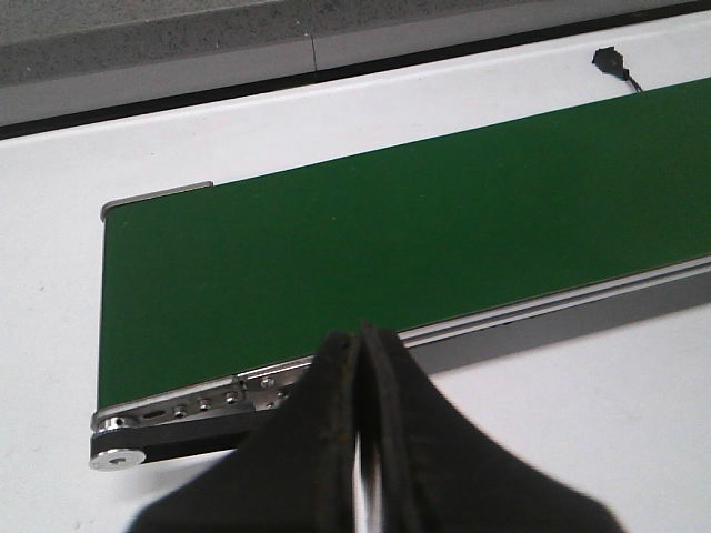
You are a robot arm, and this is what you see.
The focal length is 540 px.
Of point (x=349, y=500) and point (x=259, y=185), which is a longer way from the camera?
I'd go with point (x=259, y=185).
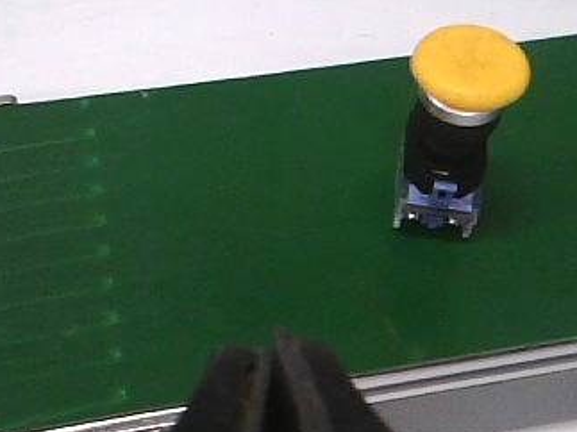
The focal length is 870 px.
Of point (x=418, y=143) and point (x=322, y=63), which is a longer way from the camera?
I'd go with point (x=322, y=63).
